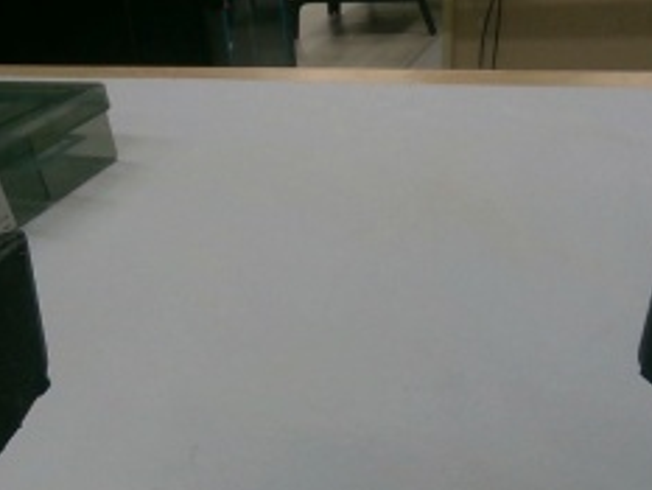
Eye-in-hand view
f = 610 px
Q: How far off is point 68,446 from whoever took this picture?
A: 18.0 centimetres
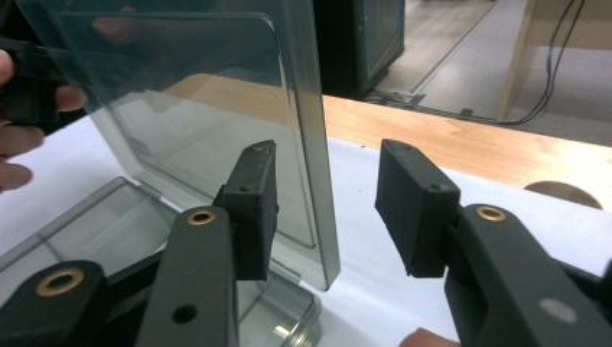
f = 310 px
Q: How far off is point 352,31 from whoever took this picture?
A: 132.6 centimetres
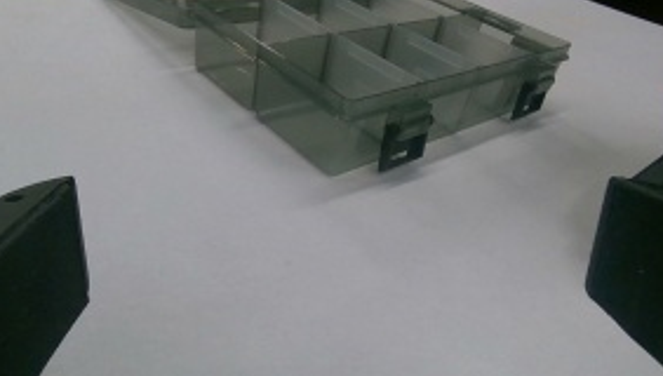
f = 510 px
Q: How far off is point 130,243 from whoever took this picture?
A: 18.1 centimetres
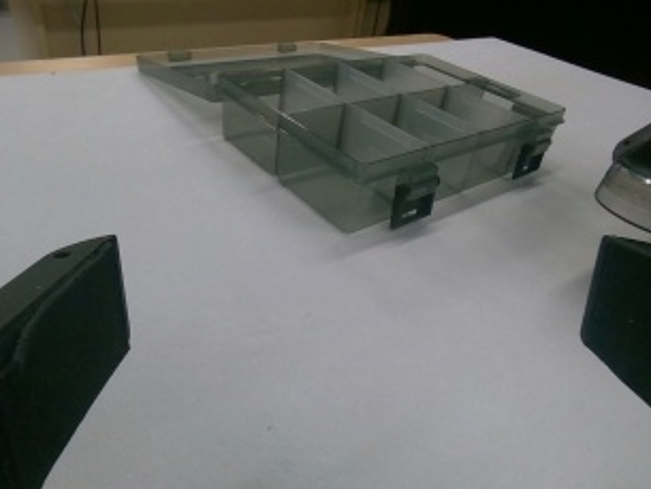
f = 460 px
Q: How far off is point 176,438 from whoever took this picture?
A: 13.9 centimetres
